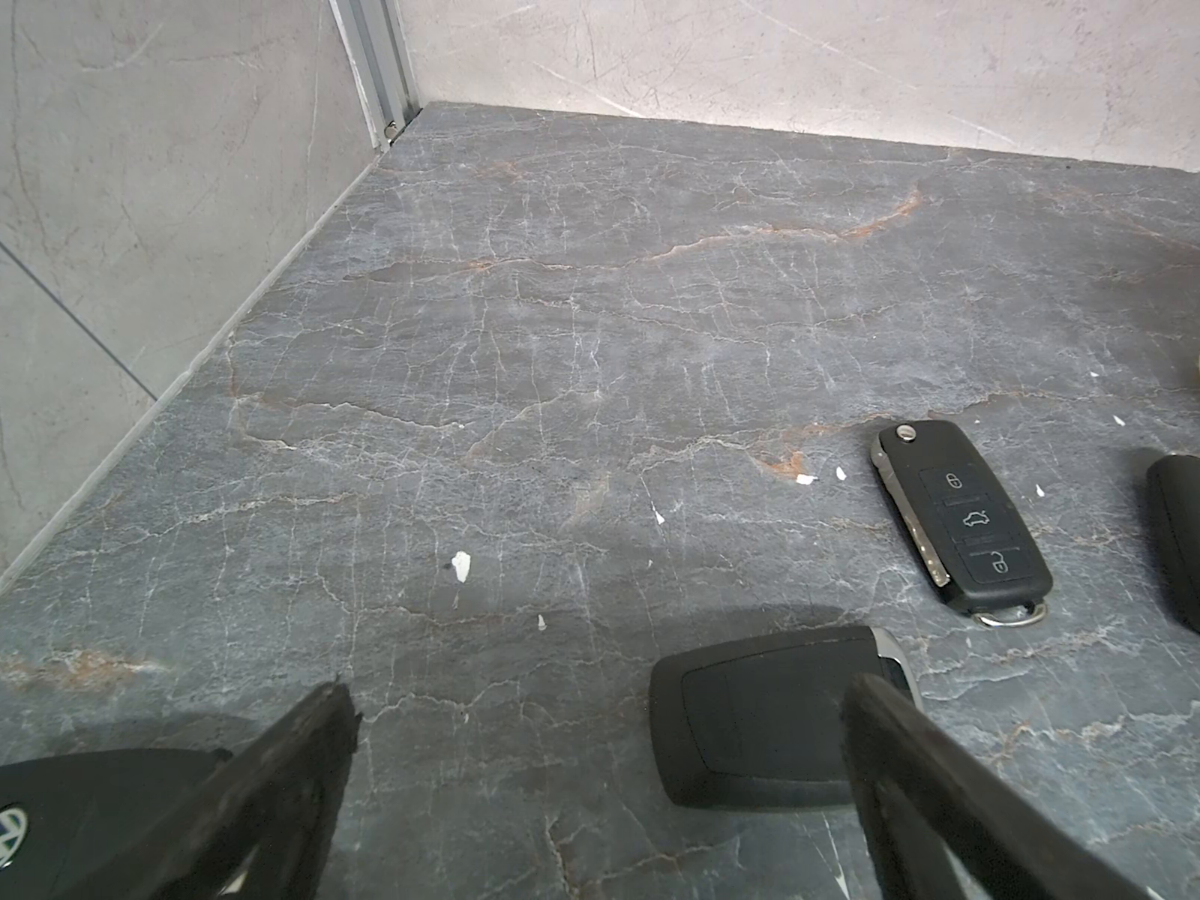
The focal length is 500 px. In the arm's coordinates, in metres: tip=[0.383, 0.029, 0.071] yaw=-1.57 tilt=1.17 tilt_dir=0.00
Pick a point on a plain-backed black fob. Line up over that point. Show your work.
Plain-backed black fob: pixel (751, 717)
Where the gripper would land: (599, 768)
Error right in the picture ≈ 0.041 m
Error up in the picture ≈ 0.008 m
Picture right, in the arm's axes = (cos(yaw), sin(yaw)) = (cos(-1.57), sin(-1.57)) = (0.001, -1.000)
Picture up, in the arm's axes = (-sin(yaw), cos(yaw)) = (1.000, 0.001)
Move = error right × picture right + error up × picture up = 0.041 × (0.001, -1.000) + 0.008 × (1.000, 0.001) = (0.008, -0.041) m
Target = tip + move = (0.383, 0.029) + (0.008, -0.041) = (0.391, -0.012) m
Length of the move = √(0.008² + (-0.041)²) = 0.042 m
Lined up before moving (within 0.02 m)? 0.042 ≥ 0.02, so no
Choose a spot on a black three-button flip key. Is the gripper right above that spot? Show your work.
Black three-button flip key: pixel (966, 518)
Where the gripper would land: (599, 768)
Error right in the picture ≈ 0.121 m
Error up in the picture ≈ 0.062 m
Picture right, in the arm's axes = (cos(yaw), sin(yaw)) = (cos(-1.57), sin(-1.57)) = (0.001, -1.000)
Picture up, in the arm's axes = (-sin(yaw), cos(yaw)) = (1.000, 0.001)
Move = error right × picture right + error up × picture up = 0.121 × (0.001, -1.000) + 0.062 × (1.000, 0.001) = (0.062, -0.121) m
Target = tip + move = (0.383, 0.029) + (0.062, -0.121) = (0.445, -0.092) m
Length of the move = √(0.062² + (-0.121)²) = 0.136 m
Lined up (within 0.02 m)? 0.136 ≥ 0.02, so no
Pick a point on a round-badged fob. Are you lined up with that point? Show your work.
Round-badged fob: pixel (35, 818)
Where the gripper would land: (599, 768)
Error right in the picture ≈ -0.137 m
Error up in the picture ≈ -0.012 m
Picture right, in the arm's axes = (cos(yaw), sin(yaw)) = (cos(-1.57), sin(-1.57)) = (0.001, -1.000)
Picture up, in the arm's axes = (-sin(yaw), cos(yaw)) = (1.000, 0.001)
Move = error right × picture right + error up × picture up = -0.137 × (0.001, -1.000) + (-0.012) × (1.000, 0.001) = (-0.012, 0.137) m
Target = tip + move = (0.383, 0.029) + (-0.012, 0.137) = (0.371, 0.166) m
Length of the move = √((-0.012)² + 0.137²) = 0.138 m
Lined up (within 0.02 m)? 0.138 ≥ 0.02, so no
